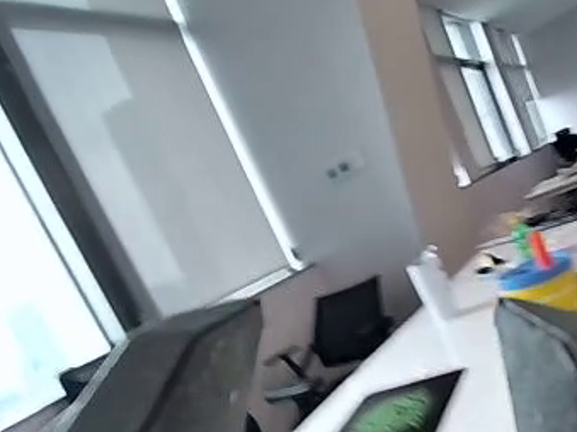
- Which is nearest the camera out of the surface at (516, 288) and the surface at (235, 376)? Reply in plain English.
- The surface at (235, 376) sits closer.
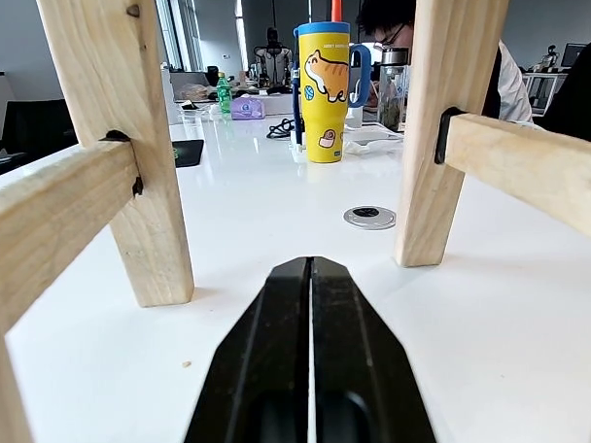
- Which is nearest the camera out of the surface at (163, 242) and the surface at (377, 206)? Reply in plain English.
- The surface at (163, 242) sits closer.
